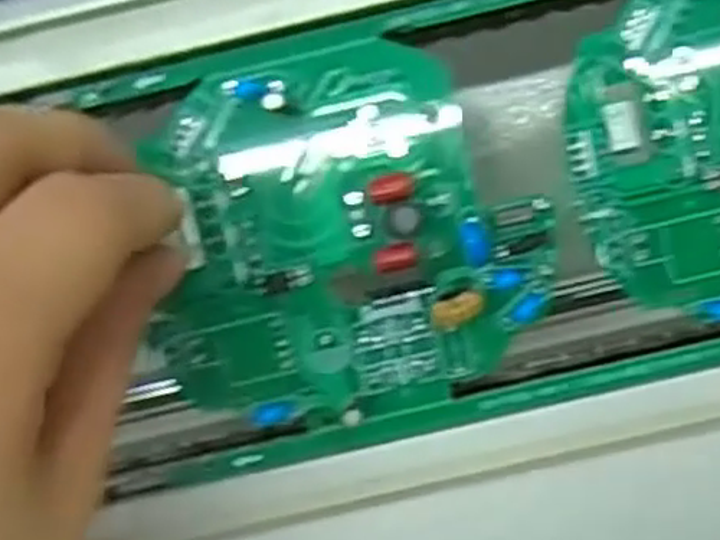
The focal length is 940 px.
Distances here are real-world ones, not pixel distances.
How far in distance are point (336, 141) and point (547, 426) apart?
0.265ft

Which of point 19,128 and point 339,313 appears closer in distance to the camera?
point 19,128

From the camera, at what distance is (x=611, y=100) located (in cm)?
20.5

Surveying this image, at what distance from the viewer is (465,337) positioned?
218 mm

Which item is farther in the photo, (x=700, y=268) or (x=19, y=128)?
(x=700, y=268)

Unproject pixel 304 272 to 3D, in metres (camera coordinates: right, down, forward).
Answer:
(-0.012, 0.000, 0.224)

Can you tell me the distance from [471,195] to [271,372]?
0.205 ft

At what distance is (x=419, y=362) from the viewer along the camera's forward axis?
0.726 feet

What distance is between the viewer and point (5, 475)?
152mm

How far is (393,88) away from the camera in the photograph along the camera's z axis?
214mm

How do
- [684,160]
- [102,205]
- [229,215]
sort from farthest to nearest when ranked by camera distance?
[229,215], [684,160], [102,205]

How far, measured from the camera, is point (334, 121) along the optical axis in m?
0.218

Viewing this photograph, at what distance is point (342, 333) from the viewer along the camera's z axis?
8.85 inches

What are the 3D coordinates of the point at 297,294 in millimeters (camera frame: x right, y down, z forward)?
(-14, 5, 225)

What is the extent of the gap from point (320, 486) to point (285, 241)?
5.7 cm

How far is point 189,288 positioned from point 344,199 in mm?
42

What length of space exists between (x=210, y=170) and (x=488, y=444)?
8.9 cm

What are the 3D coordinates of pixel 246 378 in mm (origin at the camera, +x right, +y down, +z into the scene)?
(-25, 25, 229)

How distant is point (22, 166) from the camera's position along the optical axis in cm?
17.9

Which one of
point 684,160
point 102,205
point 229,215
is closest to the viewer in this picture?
point 102,205

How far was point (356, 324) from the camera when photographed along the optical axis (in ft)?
0.734

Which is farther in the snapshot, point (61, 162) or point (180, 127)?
point (180, 127)

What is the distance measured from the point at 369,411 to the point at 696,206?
89mm
